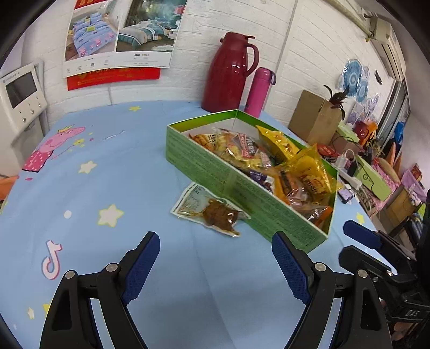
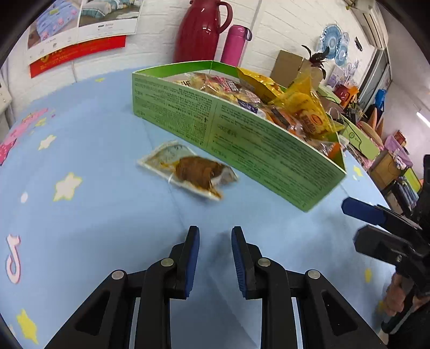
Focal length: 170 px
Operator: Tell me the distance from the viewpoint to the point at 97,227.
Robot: 0.111 meters
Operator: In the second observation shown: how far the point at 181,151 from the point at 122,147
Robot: 0.075 meters
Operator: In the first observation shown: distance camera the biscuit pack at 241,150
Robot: 0.242 meters
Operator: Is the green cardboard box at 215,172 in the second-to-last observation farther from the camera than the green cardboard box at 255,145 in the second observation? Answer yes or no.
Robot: yes
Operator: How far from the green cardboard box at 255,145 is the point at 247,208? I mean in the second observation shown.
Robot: 0.061 meters
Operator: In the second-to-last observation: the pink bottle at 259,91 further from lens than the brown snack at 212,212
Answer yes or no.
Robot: yes
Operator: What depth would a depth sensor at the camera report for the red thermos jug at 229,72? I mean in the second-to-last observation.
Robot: 0.426 meters
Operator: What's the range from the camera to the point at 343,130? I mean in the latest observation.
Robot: 0.590 meters
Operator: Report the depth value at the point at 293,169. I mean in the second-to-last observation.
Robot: 0.231 meters
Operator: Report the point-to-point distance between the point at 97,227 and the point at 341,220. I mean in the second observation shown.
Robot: 0.281 meters
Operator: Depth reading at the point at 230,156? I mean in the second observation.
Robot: 0.176 meters
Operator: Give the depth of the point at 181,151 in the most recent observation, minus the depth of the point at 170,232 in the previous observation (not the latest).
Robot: -0.026 meters
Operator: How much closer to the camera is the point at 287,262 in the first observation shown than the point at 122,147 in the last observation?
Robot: 0.085 meters
